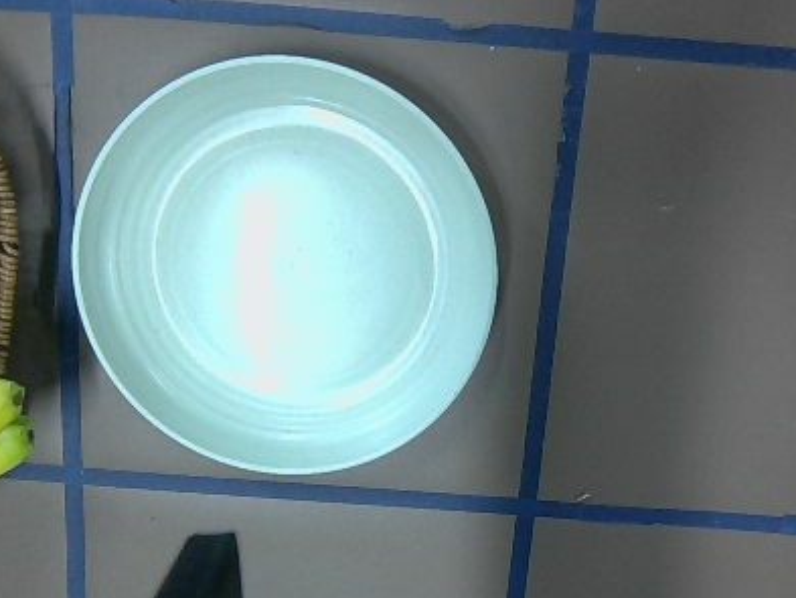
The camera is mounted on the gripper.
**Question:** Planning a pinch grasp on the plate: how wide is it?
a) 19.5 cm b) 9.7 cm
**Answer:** a)

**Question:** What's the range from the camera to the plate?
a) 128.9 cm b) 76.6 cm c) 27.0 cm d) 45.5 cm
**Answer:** d)

